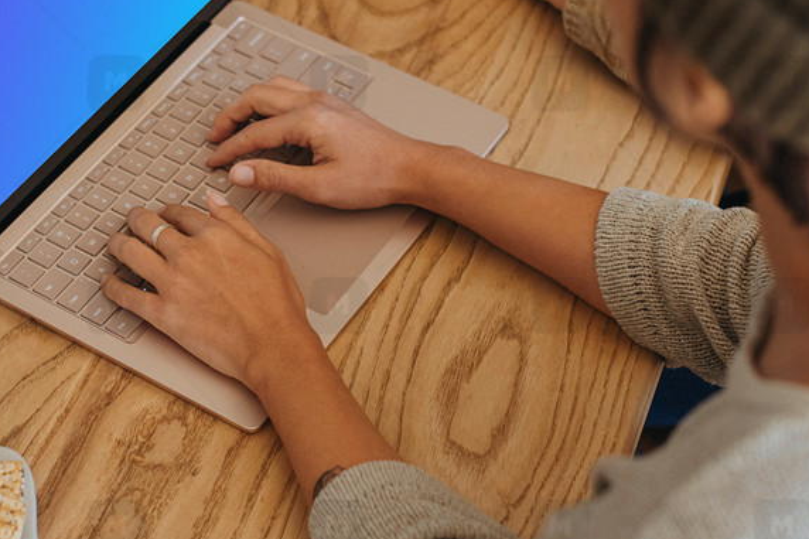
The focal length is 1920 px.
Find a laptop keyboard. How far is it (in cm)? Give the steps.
Position in the image: (161, 173)
Edge pixels: (34, 292), (300, 45)
Size in the image = sqrt((300 - 34)**2 + (292 - 45)**2) = 363 px
Real size ~ 23.5 cm
Distance from the camera = focal length * real size / size in the image = 1920 * 23.5 / 363 = 124.3 cm
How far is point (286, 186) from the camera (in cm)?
122.5
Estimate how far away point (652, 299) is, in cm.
117.0
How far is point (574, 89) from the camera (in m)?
1.322
